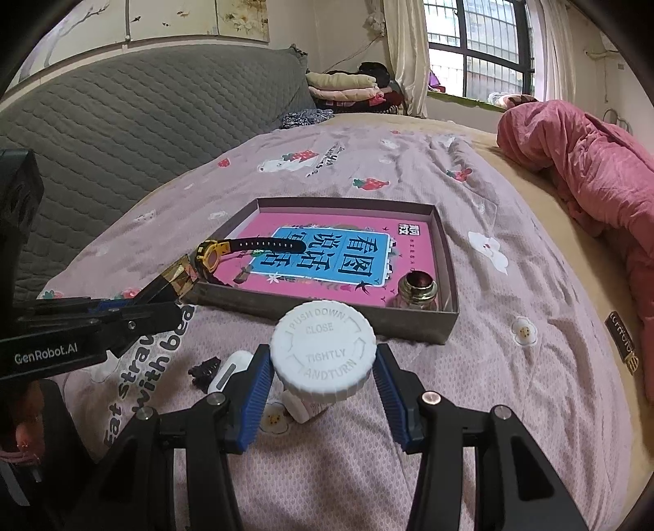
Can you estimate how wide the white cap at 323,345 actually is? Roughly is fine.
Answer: approximately 47mm
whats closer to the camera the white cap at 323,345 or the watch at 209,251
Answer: the white cap
